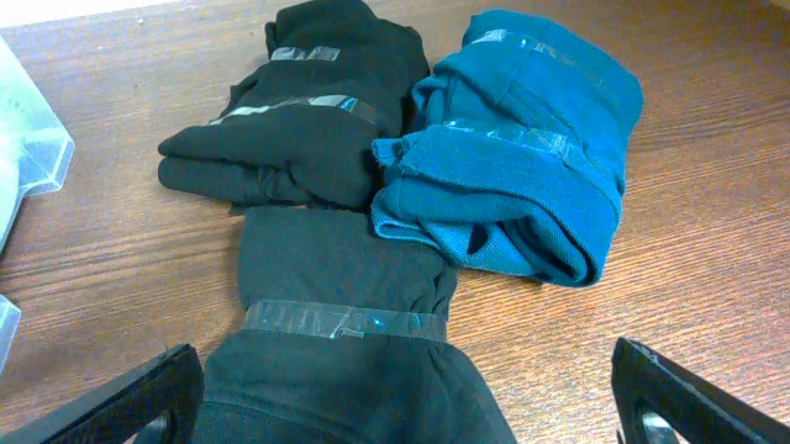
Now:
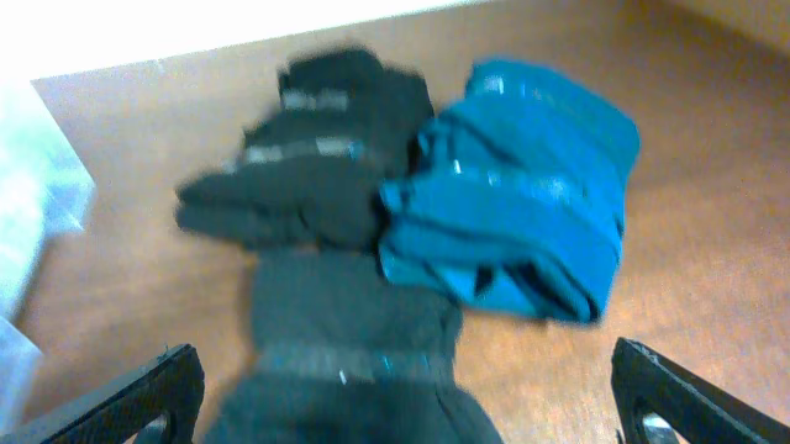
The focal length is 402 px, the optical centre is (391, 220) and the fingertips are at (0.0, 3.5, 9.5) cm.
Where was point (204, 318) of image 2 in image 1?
[190, 277]
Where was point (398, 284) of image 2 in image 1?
[389, 242]
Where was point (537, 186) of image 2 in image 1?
[536, 142]
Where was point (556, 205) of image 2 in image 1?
[555, 162]
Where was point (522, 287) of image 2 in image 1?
[519, 246]
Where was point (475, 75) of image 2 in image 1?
[473, 26]
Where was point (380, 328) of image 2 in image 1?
[371, 286]
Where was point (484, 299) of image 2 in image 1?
[478, 257]
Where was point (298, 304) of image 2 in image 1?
[286, 261]
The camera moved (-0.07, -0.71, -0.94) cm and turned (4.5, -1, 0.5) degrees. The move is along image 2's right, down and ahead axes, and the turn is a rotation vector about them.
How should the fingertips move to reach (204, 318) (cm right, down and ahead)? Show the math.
Match in image 1: (190, 277)
Lens distortion: small
Corrected for the turn = (190, 277) rotated by (-4.5, 1, -0.5) degrees = (197, 311)
Disparity in x = 197 - 204 = -7 px, too small to triangulate
Depth ≈ 25.4 cm
Right of the camera = (x - centre x) · depth / focal length = (204 - 391) · 25.4 / 402 = -11.8 cm
Down from the camera = (y - centre y) · depth / focal length = (318 - 220) · 25.4 / 402 = 6.2 cm
From the fingertips = (right, down, depth) - fingertips = (-11.8, 6.2, 25.4) - (0.0, 3.5, 9.5) = (-11.8, 2.7, 15.9) cm
Would closing now pinch that exact spot? no
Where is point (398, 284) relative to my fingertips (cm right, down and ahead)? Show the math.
Match in image 1: (389, 242)
Lens distortion: small
Corrected for the turn = (389, 242) rotated by (-4.5, 1, -0.5) degrees = (396, 274)
Disparity in y = 274 - 284 = -10 px
Pixels from centre = 274 - 220 = 54 px
Depth = (focal length · move down - pixels from centre · move ahead) / disparity = (402 · (-0.71) - 54 · (-0.94)) / (-10) = (-285.42 - (-50.76)) / (-10) = -234.66 / (-10) = 23.5 cm
Right of the camera = (x - centre x) · depth / focal length = (398 - 391) · 23.5 / 402 = 0.4 cm
Down from the camera = (y - centre y) · depth / focal length = (284 - 220) · 23.5 / 402 = 3.7 cm
From the fingertips = (right, down, depth) - fingertips = (0.4, 3.7, 23.5) - (0.0, 3.5, 9.5) = (0.4, 0.2, 14.0) cm
Would closing now pinch that exact spot? no
